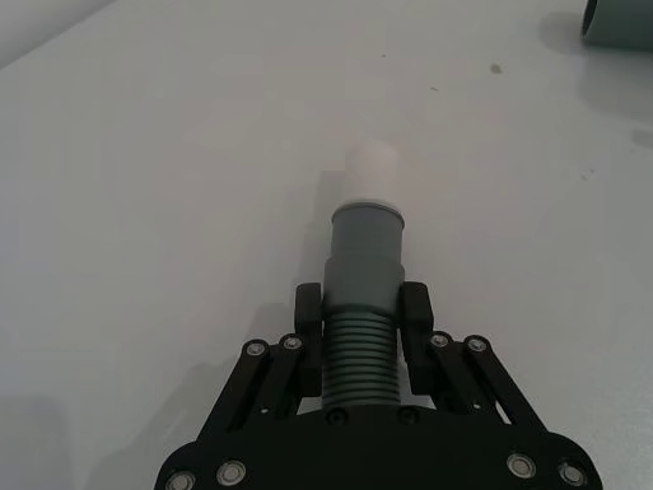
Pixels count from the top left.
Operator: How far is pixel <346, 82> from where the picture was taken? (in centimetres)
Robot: 21.0 centimetres.
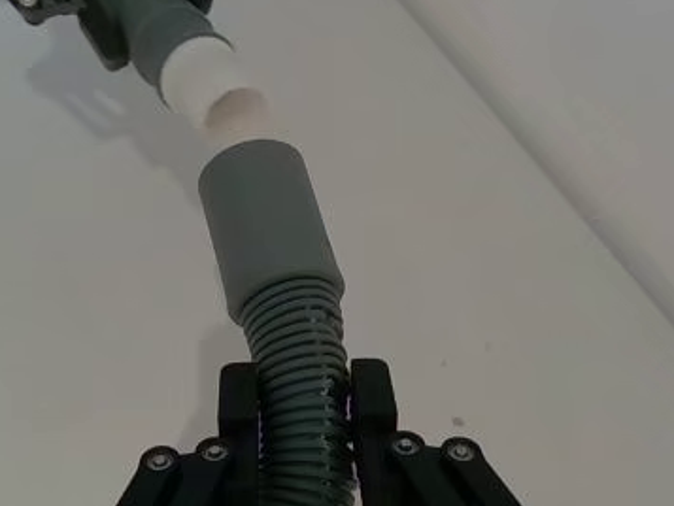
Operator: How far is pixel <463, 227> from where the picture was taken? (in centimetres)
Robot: 38.9 centimetres.
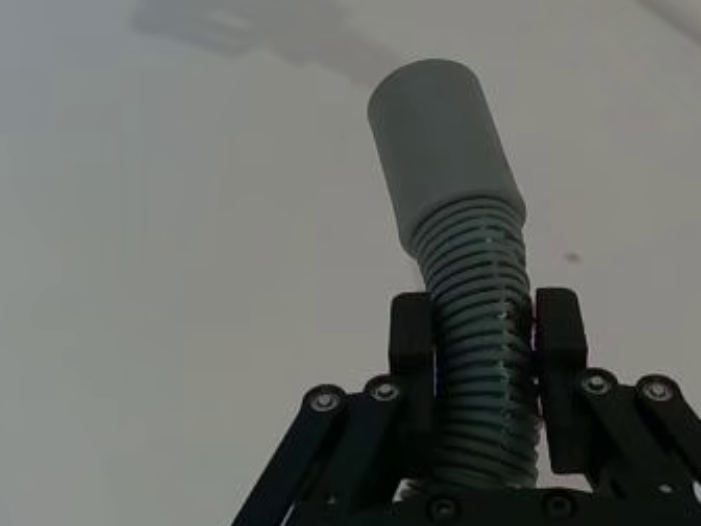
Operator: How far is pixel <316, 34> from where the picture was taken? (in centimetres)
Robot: 39.8 centimetres.
